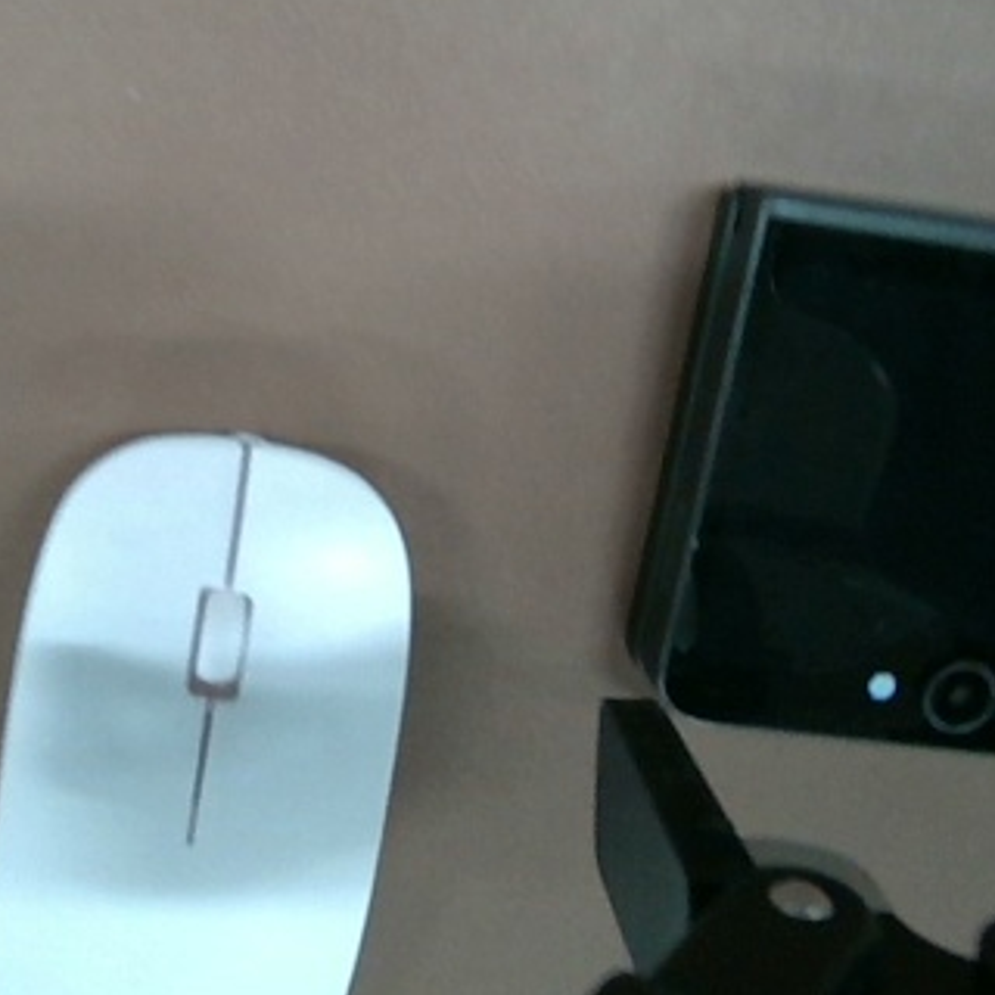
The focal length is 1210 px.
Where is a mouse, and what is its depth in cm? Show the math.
Position in the image: (209, 654)
Opposite edges: (4, 726), (391, 783)
Span in the image = sqrt((391 - 4)^2 + (783 - 726)^2) = 391 px
Physical span: about 5.6 cm
Depth = focal length * physical span / span in the image = 1210 * 5.6 / 391 = 17.3 cm
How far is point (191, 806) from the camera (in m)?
0.171
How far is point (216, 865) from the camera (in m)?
0.172
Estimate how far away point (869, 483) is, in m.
0.178
